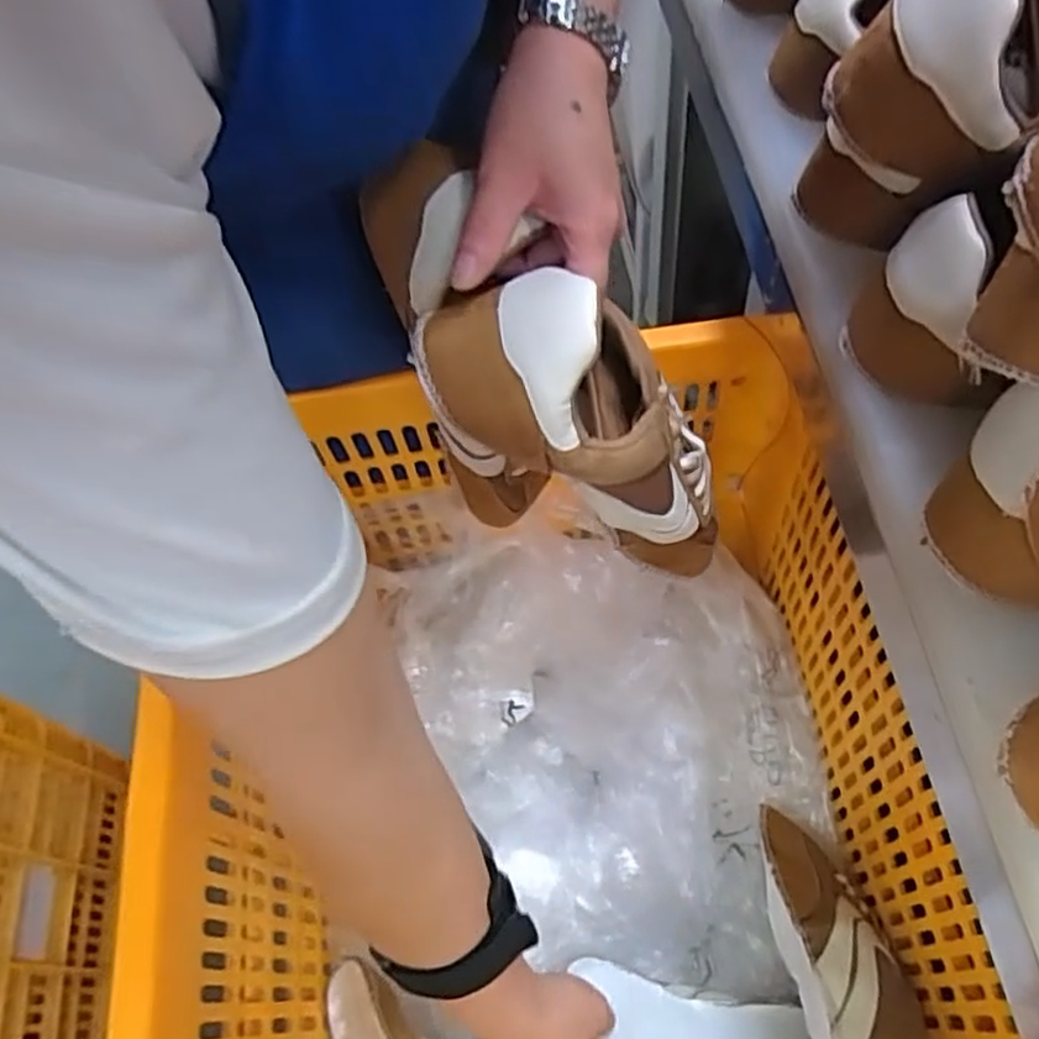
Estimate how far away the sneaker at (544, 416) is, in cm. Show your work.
Edges: (420, 319), (709, 563)
Actual span across the view ≈ 19.3 cm
Span in pixels = sqrt((709 - 420)^2 + (563 - 319)^2) = 378 px
Focal length ≈ 800 px
Depth = focal length * actual span / span in pixels = 800 * 19.3 / 378 = 40.8 cm
